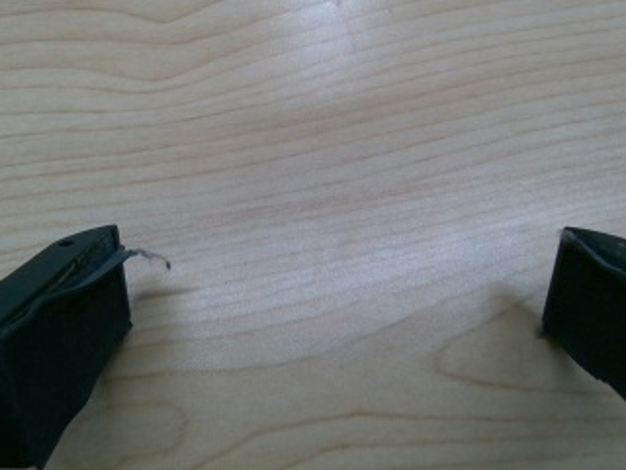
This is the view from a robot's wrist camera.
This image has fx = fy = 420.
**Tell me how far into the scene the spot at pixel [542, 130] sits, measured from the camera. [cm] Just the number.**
12.9

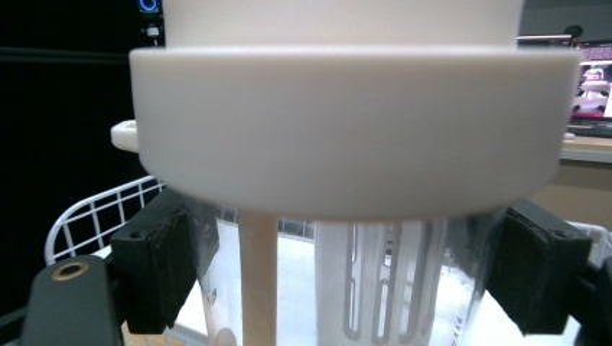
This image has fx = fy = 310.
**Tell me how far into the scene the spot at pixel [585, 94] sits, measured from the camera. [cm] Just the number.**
151.1

